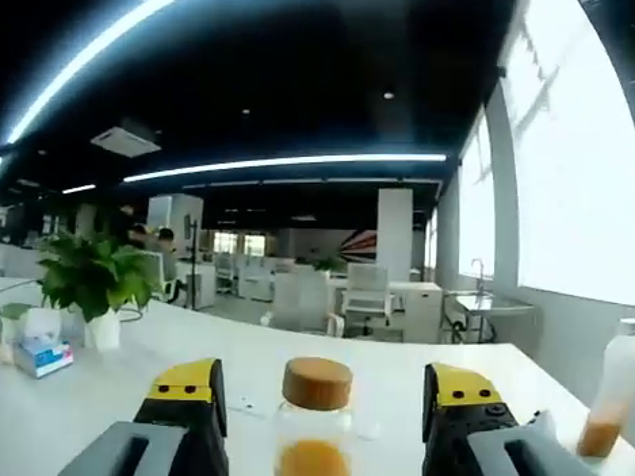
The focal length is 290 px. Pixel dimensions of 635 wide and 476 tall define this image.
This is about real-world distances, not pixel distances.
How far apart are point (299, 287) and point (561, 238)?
2.054m

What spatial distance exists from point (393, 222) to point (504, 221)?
120.73 inches

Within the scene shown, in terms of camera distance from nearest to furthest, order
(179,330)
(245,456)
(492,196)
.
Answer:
(245,456) < (179,330) < (492,196)

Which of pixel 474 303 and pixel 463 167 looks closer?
pixel 474 303

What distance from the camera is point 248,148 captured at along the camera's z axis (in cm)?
404.9

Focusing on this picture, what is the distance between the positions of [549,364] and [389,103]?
2.820 metres

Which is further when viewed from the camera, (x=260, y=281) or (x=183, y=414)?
(x=260, y=281)

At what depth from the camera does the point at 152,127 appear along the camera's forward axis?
3.332m

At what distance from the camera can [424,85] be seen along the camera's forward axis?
2415mm

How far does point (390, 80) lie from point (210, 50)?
172.2 cm

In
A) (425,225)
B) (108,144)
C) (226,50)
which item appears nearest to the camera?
(226,50)

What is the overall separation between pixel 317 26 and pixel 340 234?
3692 mm

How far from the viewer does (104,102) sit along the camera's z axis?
2549 millimetres

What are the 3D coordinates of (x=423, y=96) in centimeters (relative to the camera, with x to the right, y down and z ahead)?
(109.3, -147.8, 259.8)

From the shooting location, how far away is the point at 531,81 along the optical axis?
4.138 feet

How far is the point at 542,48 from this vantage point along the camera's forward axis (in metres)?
1.005

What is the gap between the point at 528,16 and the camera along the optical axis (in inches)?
40.42

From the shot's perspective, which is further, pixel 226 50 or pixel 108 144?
pixel 108 144

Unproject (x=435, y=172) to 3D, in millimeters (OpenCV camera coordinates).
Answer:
(2071, -1151, 4674)

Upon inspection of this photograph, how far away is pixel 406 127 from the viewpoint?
10.742ft

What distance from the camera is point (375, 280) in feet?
9.424

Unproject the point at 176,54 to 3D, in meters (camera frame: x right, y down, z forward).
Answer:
(-1.339, -1.678, 2.033)

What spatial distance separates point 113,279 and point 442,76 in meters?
2.851
